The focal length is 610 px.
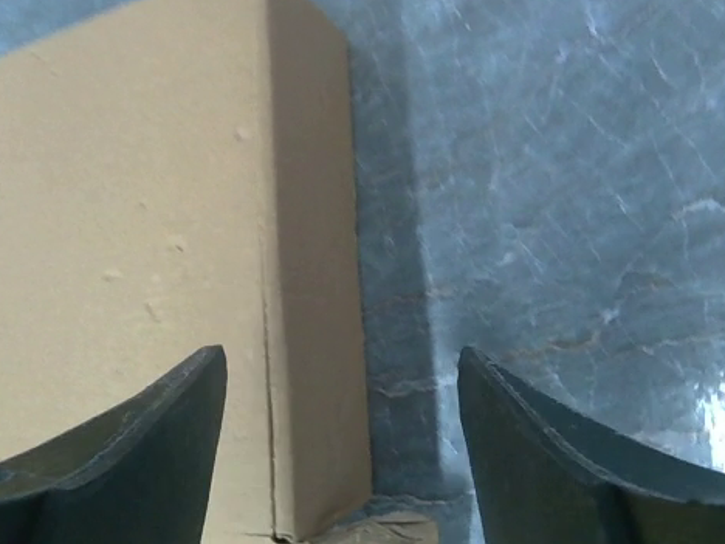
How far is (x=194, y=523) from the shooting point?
11.9 cm

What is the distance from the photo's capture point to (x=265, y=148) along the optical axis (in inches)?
7.30

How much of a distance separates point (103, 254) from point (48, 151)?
52mm

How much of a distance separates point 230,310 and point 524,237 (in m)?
0.102

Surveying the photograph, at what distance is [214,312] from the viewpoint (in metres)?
0.186

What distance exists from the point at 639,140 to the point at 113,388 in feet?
0.629

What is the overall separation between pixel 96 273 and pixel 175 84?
0.233 feet

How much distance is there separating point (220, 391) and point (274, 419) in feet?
0.107

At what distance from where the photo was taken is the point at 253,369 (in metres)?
0.178

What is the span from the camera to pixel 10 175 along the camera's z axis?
0.234 metres

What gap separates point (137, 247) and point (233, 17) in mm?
82

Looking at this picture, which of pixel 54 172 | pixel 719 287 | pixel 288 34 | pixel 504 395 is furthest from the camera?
pixel 54 172

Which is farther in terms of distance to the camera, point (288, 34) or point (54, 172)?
point (54, 172)

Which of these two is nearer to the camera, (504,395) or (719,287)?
(504,395)

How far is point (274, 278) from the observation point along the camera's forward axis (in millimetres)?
180

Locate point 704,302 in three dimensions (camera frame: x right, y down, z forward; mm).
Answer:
(103, 9, 184)

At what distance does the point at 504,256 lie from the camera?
0.693 feet

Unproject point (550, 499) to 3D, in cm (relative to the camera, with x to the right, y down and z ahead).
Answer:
(2.6, 3.2, 8.5)

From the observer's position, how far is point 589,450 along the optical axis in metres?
0.084

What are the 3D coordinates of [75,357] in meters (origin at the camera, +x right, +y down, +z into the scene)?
(-0.102, 0.030, 0.211)

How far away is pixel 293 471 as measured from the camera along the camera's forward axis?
17.2cm

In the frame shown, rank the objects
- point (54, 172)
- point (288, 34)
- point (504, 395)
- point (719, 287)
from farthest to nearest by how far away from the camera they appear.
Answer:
point (54, 172)
point (288, 34)
point (719, 287)
point (504, 395)
